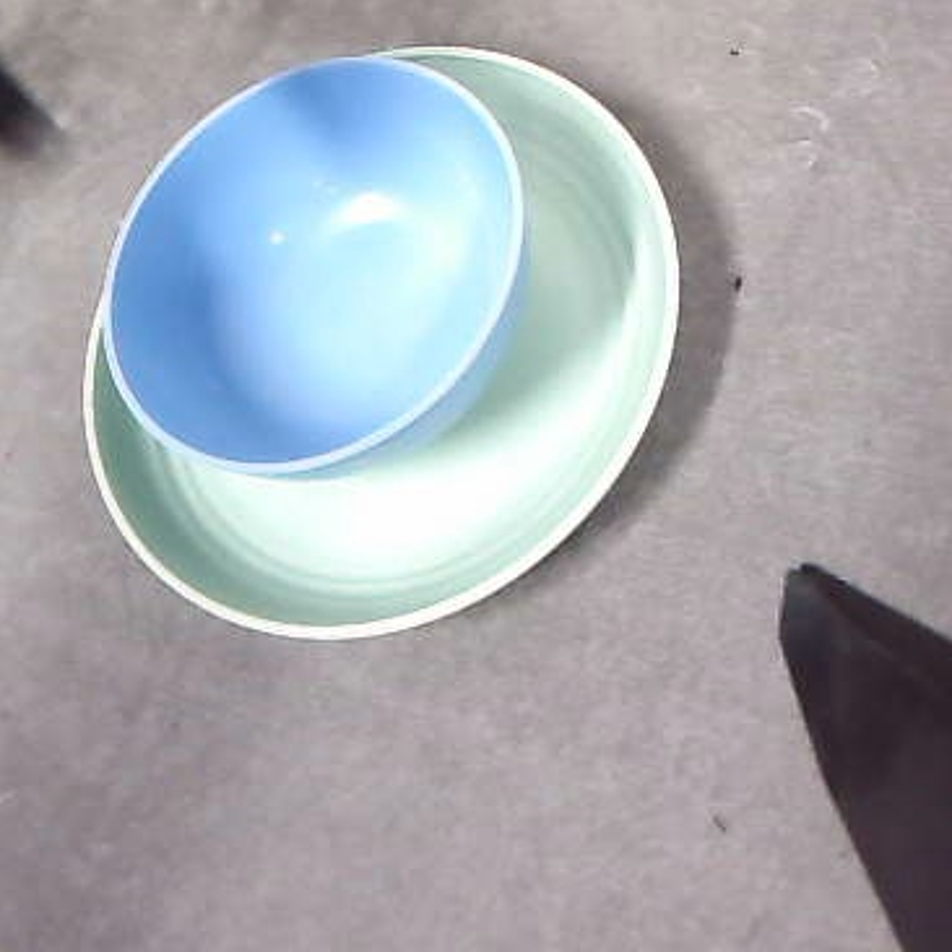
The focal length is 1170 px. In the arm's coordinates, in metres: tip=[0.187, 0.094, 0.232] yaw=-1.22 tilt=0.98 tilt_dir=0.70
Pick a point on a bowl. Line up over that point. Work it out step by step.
Bowl: at (310, 261)
Going straight down, the gripper lands at: (739, 838)
Error right in the picture ≈ -0.113 m
Error up in the picture ≈ 0.186 m
Picture right, in the arm's axes = (cos(yaw), sin(yaw)) = (cos(-1.22), sin(-1.22)) = (0.344, -0.939)
Picture up, in the arm's axes = (-sin(yaw), cos(yaw)) = (0.939, 0.344)
Move = error right · picture right + error up · picture up = -0.113 · (0.344, -0.939) + 0.186 · (0.939, 0.344) = (0.136, 0.170) m
Target = tip + move = (0.187, 0.094) + (0.136, 0.170) = (0.323, 0.264) m
Length of the move = √(0.136² + 0.170²) = 0.218 m
Lined up to begin with (within 0.02 m)? 0.218 ≥ 0.02, so no
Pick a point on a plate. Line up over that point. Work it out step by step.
Plate: at (591, 290)
Going straight down, the gripper lands at: (739, 838)
Error right in the picture ≈ -0.019 m
Error up in the picture ≈ 0.157 m
Picture right, in the arm's axes = (cos(yaw), sin(yaw)) = (cos(-1.22), sin(-1.22)) = (0.344, -0.939)
Picture up, in the arm's axes = (-sin(yaw), cos(yaw)) = (0.939, 0.344)
Move = error right · picture right + error up · picture up = -0.019 · (0.344, -0.939) + 0.157 · (0.939, 0.344) = (0.141, 0.072) m
Target = tip + move = (0.187, 0.094) + (0.141, 0.072) = (0.328, 0.166) m
Length of the move = √(0.141² + 0.072²) = 0.158 m
Lined up to begin with (within 0.02 m)? 0.158 ≥ 0.02, so no
